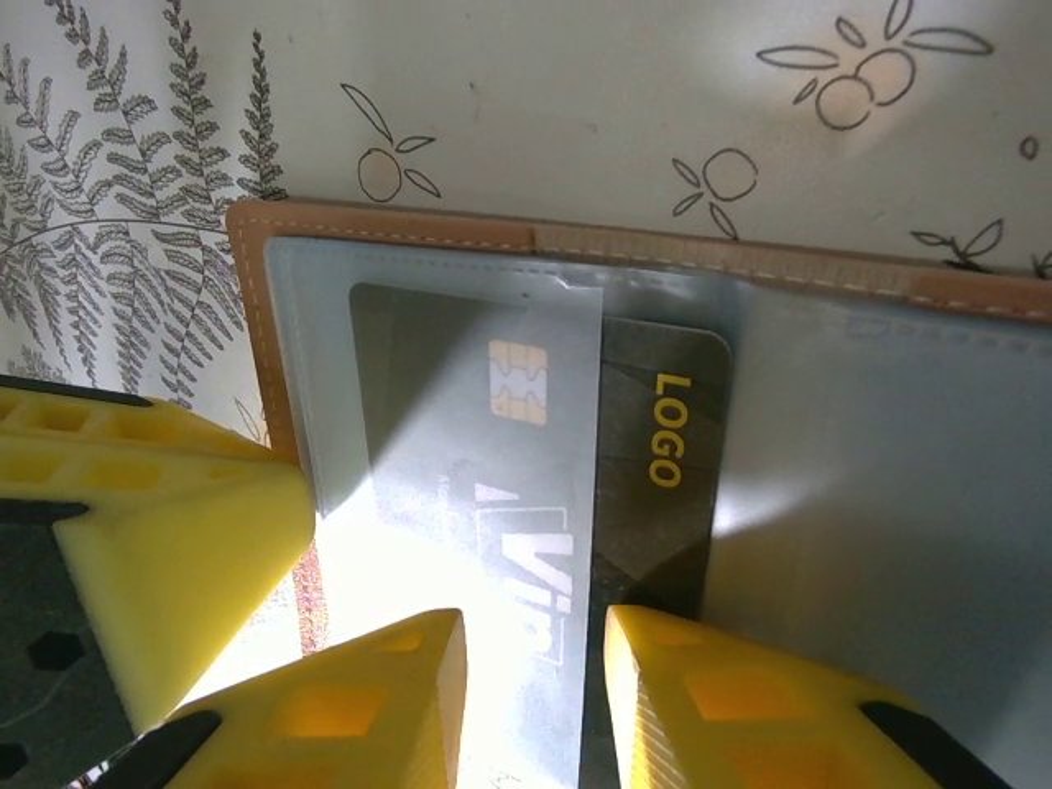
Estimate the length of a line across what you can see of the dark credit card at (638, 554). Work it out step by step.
Physical size ~ 1.6 cm
Opposite edges: (594, 552), (706, 559)
Size in the image = sqrt((706 - 594)**2 + (559 - 552)**2) = 112 px
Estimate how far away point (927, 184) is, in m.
0.06
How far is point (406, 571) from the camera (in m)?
0.11
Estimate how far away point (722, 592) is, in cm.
8.4
